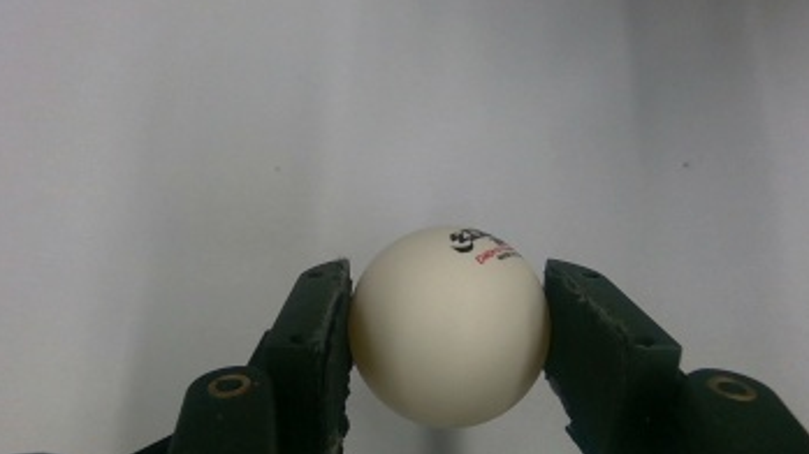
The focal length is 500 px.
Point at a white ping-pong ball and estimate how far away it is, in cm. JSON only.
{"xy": [448, 320], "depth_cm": 7.3}
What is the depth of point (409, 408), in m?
0.079
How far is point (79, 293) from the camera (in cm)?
16.6
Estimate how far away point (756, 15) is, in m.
0.175
